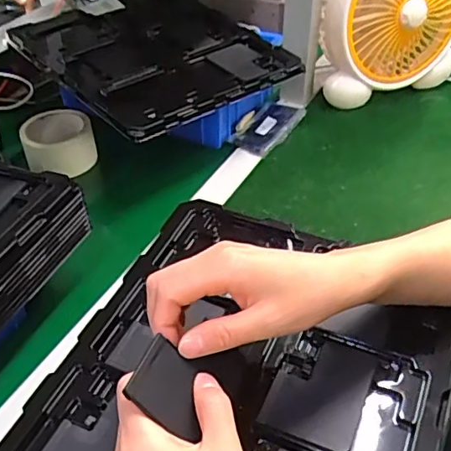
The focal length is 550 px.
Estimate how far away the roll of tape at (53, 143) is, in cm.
75.4
